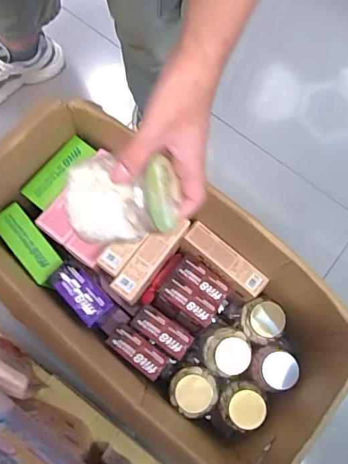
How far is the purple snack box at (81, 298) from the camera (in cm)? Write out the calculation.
Edge pixels: (58, 267), (103, 317)
Physical size: about 10.8 cm
Size in the image = sqrt((103 - 58)^2 + (317 - 267)^2) = 67 px
Focal length: about 450 px
Distance from the camera = focal length * physical size / size in the image = 450 * 10.8 / 67 = 72.5 cm
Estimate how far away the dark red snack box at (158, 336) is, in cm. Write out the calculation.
Edge pixels: (136, 313), (187, 350)
Physical size: about 10.7 cm
Size in the image = sqrt((187 - 136)^2 + (350 - 313)^2) = 63 px
Distance from the camera = focal length * physical size / size in the image = 450 * 10.7 / 63 = 76.4 cm
